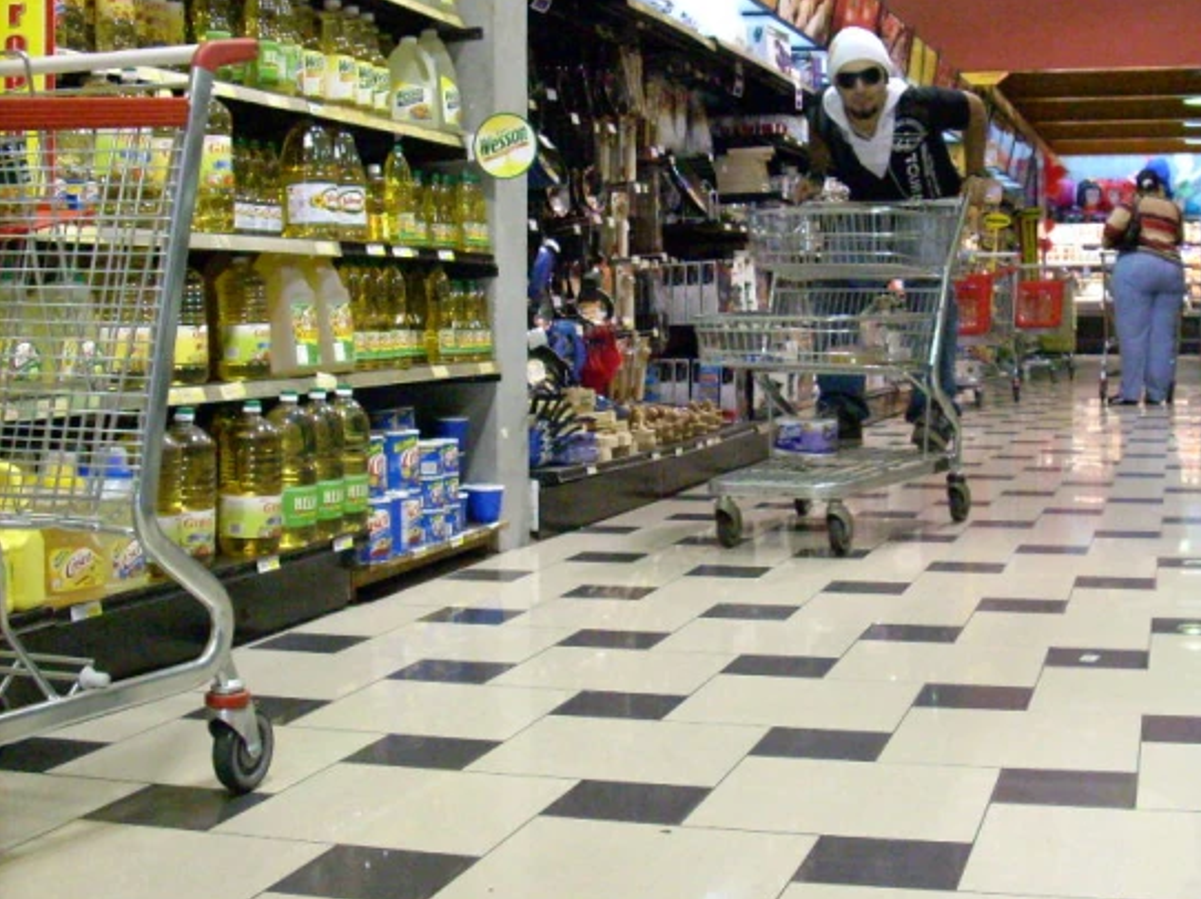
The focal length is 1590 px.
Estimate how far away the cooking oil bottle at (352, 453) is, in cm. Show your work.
Endpoints: (348, 387), (359, 537)
True span: about 36.2 cm
Apparent span = sqrt((359 - 348)^2 + (537 - 387)^2) = 150 px
Depth = focal length * true span / apparent span = 1590 * 36.2 / 150 = 383.7 cm
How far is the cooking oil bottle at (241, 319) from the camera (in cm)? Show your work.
Endpoints: (240, 258), (244, 379)
True span: about 27.2 cm
Apparent span = sqrt((244 - 240)^2 + (379 - 258)^2) = 121 px
Depth = focal length * true span / apparent span = 1590 * 27.2 / 121 = 357.4 cm
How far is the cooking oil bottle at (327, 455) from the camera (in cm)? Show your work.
Endpoints: (322, 390), (332, 539)
True span: about 35.1 cm
Apparent span = sqrt((332 - 322)^2 + (539 - 390)^2) = 149 px
Depth = focal length * true span / apparent span = 1590 * 35.1 / 149 = 374.6 cm
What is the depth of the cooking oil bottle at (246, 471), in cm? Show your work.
Endpoints: (250, 400), (249, 559)
True span: about 35.2 cm
Apparent span = sqrt((250 - 249)^2 + (559 - 400)^2) = 159 px
Depth = focal length * true span / apparent span = 1590 * 35.2 / 159 = 352.0 cm
